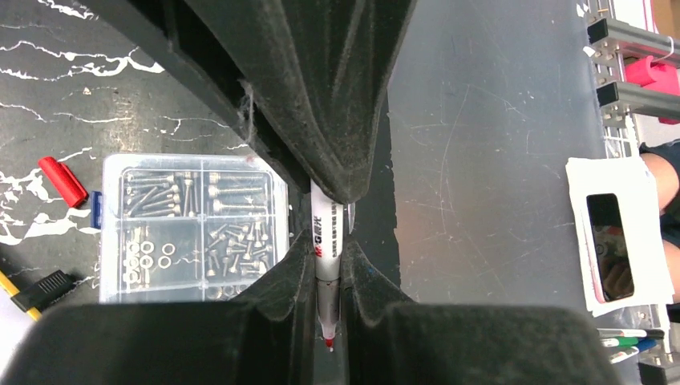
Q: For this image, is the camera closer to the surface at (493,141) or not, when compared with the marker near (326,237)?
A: no
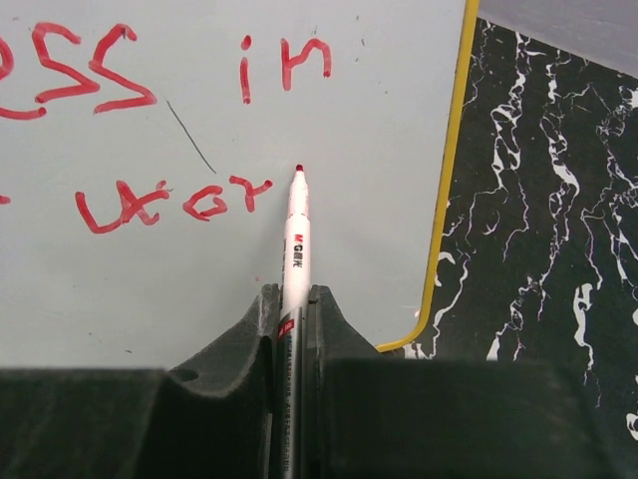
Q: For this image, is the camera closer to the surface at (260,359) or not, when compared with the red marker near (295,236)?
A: yes
